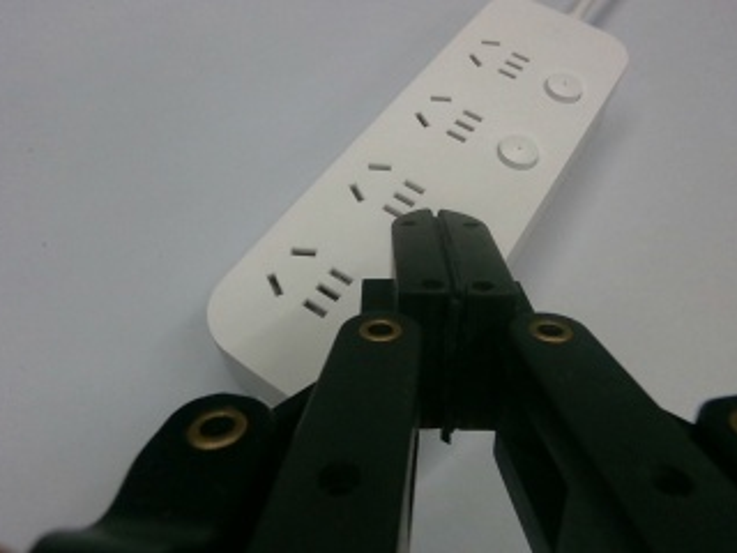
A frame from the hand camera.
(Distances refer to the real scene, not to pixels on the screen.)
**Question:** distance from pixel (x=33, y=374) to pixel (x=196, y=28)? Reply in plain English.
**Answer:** A string stretched from pixel (x=33, y=374) to pixel (x=196, y=28) would measure 18.6 cm.

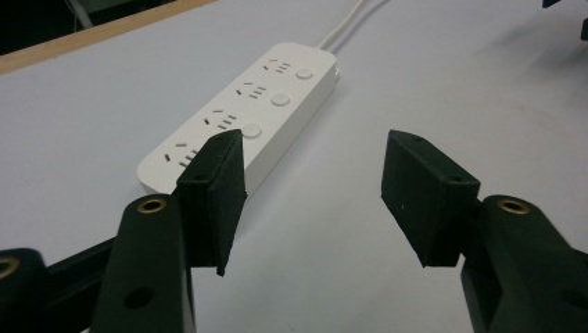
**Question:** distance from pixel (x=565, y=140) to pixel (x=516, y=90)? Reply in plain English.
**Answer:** A string stretched from pixel (x=565, y=140) to pixel (x=516, y=90) would measure 7.3 cm.

